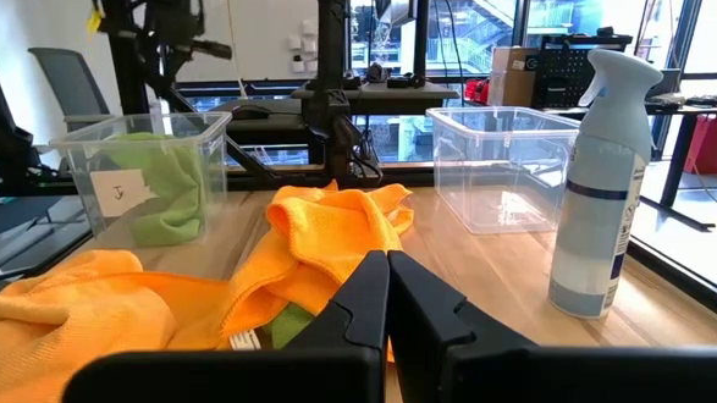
i need the depth for point (657, 101)
(in metres) A rough figure will do.
=> 2.6 m.
Which is further into the scene, point (523, 21) or point (547, 86)?
=> Point (523, 21).
Distance from point (661, 37) to point (167, 301) (metres)? A rough figure will do.
=> 4.9 m.
How far is point (661, 37) beyond point (167, 301) as seen from the camera (metres)? A rough figure will do.
=> 3.4 m.
What is the range offset of point (255, 34) behind point (420, 376) (metres)? A rough figure will do.
=> 3.2 m.
Give the 3D distance separating point (547, 86) and point (657, 101). (in metres) A rough figure will do.
=> 0.9 m.
Give me the direct distance from point (420, 376) to point (255, 34). (in metres) A rough figure will do.
=> 3.6 m.
